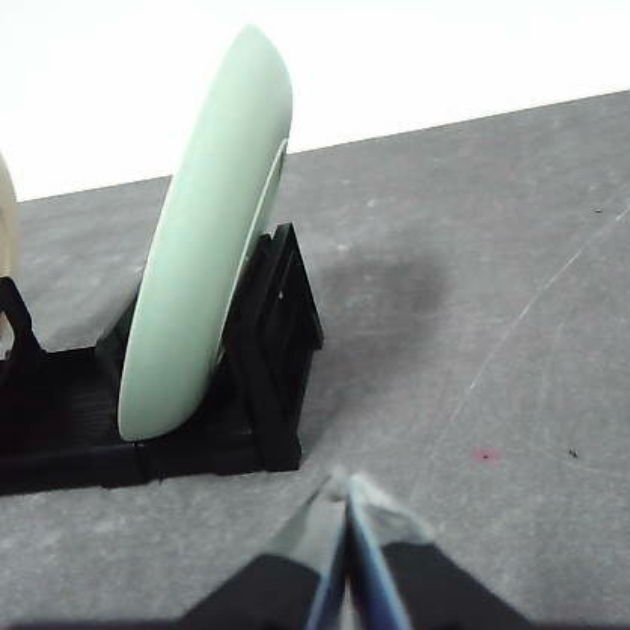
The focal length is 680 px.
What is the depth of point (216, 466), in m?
0.33
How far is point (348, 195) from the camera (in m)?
0.62
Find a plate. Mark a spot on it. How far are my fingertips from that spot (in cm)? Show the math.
Where the fingertips would meet: at (349, 490), depth ≈ 13.4 cm
Plate: at (222, 192), depth ≈ 24.0 cm
Forward = object depth - fingertip depth = 24.0 - 13.4 = 10.6 cm
Right of the fingertips ≈ -4.5 cm
Down from the fingertips ≈ -8.5 cm
Distance = √(forward² + right² + down²) = √(10.6² + (-4.5)² + (-8.5)²) = 14.3 cm
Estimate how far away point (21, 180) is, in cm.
82.3
